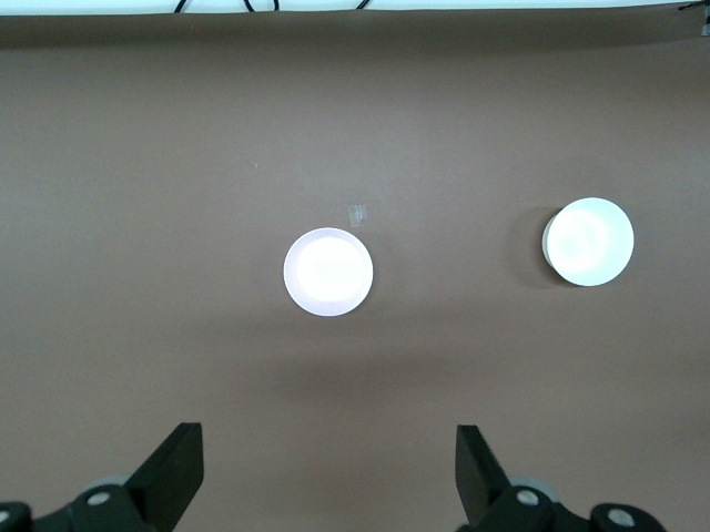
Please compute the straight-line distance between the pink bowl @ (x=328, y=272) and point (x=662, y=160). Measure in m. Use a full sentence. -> The pink bowl @ (x=328, y=272) and point (x=662, y=160) are 0.501 m apart.
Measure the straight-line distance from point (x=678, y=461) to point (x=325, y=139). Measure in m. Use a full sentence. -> Point (x=678, y=461) and point (x=325, y=139) sit about 0.713 m from each other.
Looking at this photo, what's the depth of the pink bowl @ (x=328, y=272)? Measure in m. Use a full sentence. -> The distance from the camera to the pink bowl @ (x=328, y=272) is 0.621 m.
